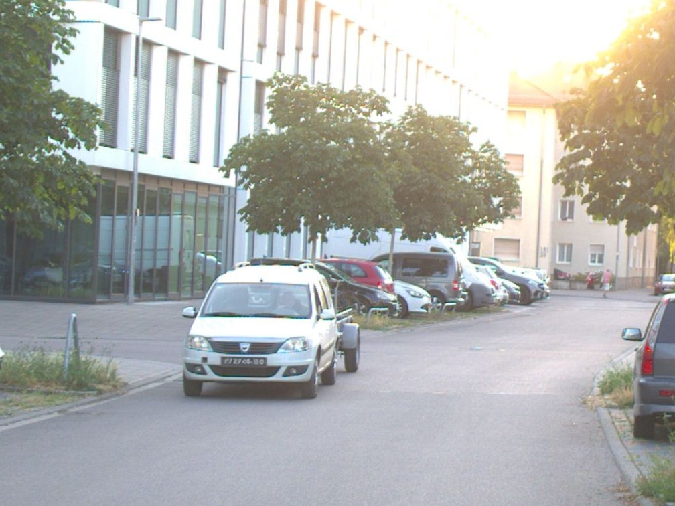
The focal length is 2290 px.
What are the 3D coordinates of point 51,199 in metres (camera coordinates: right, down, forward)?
(-3.56, -0.67, 28.63)

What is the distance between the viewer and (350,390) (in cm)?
3076

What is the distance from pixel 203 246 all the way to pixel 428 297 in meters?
13.5

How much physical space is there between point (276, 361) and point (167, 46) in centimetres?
3191

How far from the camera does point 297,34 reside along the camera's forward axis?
73.1 m

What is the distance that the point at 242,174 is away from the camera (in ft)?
220

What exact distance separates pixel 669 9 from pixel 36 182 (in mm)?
13190

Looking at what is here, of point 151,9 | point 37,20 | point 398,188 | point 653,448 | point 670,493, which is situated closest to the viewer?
point 670,493

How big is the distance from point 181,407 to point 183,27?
3406 centimetres

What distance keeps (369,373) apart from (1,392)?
8.48 m

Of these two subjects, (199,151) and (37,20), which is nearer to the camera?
(37,20)

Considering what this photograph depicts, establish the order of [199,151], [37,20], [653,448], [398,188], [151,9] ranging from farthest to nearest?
[199,151] → [151,9] → [398,188] → [37,20] → [653,448]

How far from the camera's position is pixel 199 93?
62912 millimetres

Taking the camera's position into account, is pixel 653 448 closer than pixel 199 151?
Yes

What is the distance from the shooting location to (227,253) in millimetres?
67115

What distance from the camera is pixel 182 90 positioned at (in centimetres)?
6048

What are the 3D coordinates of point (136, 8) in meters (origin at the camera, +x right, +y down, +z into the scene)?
(-4.88, -5.90, 55.94)

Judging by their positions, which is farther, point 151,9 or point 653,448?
point 151,9

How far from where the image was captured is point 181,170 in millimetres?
60523

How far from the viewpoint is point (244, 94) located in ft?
224

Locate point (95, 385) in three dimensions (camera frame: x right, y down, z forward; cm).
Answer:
(-302, 165, 2865)

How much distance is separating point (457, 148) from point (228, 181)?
6582mm

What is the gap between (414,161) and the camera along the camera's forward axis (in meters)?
54.9
